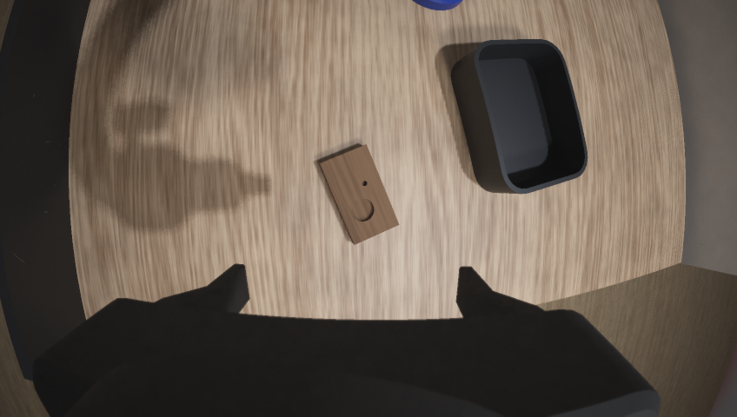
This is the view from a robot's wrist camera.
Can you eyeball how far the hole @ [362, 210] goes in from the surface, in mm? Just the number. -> 5
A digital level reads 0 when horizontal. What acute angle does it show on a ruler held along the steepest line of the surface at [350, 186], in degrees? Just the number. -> 0
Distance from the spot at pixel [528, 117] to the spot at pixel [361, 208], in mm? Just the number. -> 233
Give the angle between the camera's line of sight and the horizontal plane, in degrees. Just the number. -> 79
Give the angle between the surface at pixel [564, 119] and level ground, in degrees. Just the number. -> 90
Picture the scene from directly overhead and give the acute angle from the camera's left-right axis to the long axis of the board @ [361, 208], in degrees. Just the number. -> 67
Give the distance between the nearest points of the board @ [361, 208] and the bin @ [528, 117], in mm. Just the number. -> 104
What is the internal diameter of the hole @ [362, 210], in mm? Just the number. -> 22
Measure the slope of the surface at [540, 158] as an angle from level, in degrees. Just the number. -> 0
